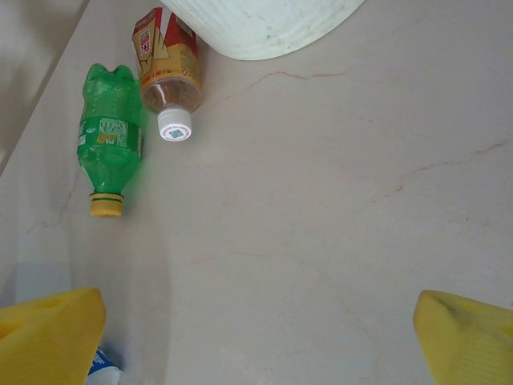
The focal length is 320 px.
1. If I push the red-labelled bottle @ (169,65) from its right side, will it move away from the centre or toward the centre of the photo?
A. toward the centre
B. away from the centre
B.
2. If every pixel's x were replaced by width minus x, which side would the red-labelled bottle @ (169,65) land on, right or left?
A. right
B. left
A.
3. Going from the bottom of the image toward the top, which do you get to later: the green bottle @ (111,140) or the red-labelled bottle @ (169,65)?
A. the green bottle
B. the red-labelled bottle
B.
